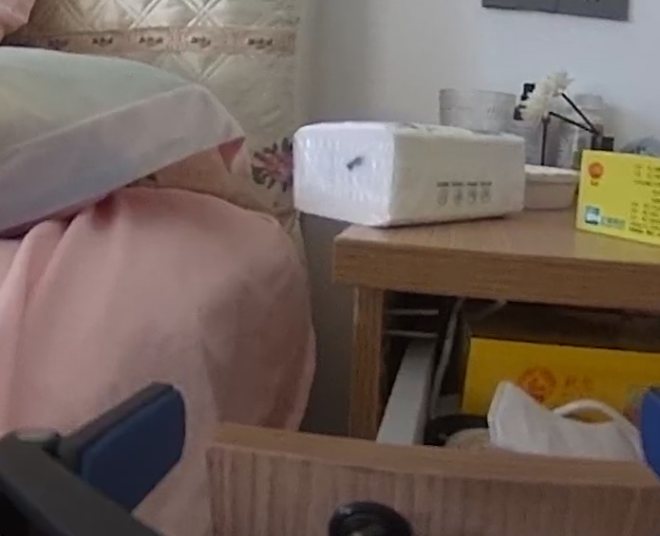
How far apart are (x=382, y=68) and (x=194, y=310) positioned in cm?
46.1

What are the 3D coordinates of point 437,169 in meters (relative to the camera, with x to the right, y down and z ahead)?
(0.062, -0.057, 0.401)

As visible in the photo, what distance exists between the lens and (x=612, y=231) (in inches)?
15.86

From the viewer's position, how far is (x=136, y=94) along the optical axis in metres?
0.455

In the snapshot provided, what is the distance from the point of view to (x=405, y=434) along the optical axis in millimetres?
317

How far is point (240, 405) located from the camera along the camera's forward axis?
430 mm

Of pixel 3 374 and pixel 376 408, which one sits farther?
pixel 376 408

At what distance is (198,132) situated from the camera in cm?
48.9

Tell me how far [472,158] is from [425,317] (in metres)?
0.102

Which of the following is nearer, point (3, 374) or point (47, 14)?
point (3, 374)

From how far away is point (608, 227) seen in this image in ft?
1.332

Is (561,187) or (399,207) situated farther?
(561,187)

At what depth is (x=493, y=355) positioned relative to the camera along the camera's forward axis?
373 mm

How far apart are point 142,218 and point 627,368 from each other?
12.37 inches

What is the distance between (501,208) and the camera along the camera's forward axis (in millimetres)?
449

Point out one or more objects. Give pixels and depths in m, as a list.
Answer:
- white face mask [559,427]: 0.340 m
- wooden nightstand drawer [521,498]: 0.175 m

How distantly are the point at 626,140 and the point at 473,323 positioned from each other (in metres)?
0.455

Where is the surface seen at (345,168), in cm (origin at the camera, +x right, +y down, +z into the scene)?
(0.8, -5.8, 40.5)
